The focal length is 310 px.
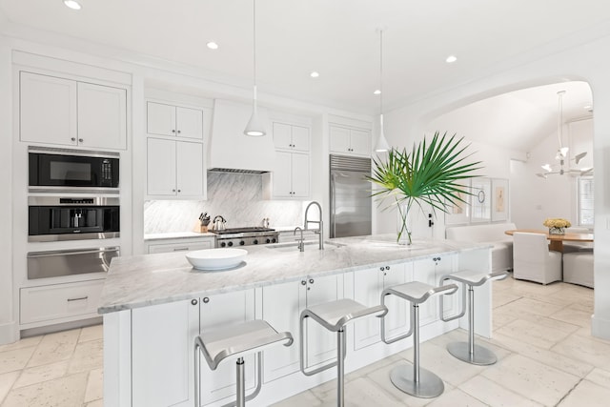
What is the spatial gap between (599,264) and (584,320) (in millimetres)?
845

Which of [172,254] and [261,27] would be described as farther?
[261,27]

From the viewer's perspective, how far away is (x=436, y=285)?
9.41ft

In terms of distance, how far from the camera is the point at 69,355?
2596 millimetres

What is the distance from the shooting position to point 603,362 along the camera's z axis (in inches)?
94.5

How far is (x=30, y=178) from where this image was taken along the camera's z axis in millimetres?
2863

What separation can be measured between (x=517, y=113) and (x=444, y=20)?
4.68 m

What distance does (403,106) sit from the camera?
15.7 feet

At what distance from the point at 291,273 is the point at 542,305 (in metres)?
3.70

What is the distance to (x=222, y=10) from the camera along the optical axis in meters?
2.52

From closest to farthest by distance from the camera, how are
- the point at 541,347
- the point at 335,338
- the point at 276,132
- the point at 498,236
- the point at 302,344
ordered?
the point at 302,344
the point at 335,338
the point at 541,347
the point at 276,132
the point at 498,236

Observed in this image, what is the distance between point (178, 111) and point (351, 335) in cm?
335

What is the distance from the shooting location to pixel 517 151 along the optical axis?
24.9 ft

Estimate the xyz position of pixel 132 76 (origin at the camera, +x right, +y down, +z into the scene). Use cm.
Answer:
(-186, -137, 329)

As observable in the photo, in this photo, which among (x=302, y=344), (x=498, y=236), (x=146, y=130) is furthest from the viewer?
(x=498, y=236)

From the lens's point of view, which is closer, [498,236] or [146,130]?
[146,130]

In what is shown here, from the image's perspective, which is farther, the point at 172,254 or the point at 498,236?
the point at 498,236

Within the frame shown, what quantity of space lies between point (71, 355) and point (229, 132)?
295cm

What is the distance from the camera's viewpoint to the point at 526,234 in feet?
15.8

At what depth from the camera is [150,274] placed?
1689 millimetres

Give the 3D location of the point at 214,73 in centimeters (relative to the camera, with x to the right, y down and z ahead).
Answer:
(-110, -158, 373)

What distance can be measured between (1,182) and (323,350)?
125 inches

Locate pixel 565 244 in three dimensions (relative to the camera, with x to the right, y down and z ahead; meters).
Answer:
(4.42, 0.69, 5.17)
